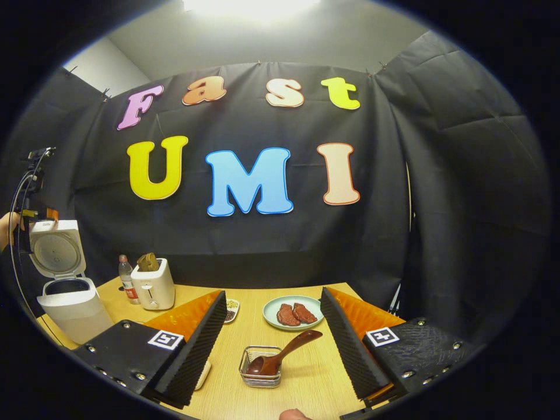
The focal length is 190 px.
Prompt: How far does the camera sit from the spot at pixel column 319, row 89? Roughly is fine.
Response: Along the camera's viewing axis, the spot at pixel column 319, row 89 is 784 mm out.

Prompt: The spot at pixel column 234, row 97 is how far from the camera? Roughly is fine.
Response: The distance between the lens and the spot at pixel column 234, row 97 is 742 mm.

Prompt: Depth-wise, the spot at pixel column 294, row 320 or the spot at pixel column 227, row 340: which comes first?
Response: Depth-wise, of the spot at pixel column 294, row 320 and the spot at pixel column 227, row 340, the nearer is the spot at pixel column 227, row 340.

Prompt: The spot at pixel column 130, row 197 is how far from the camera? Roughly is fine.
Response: The image puts the spot at pixel column 130, row 197 at a depth of 688 mm.

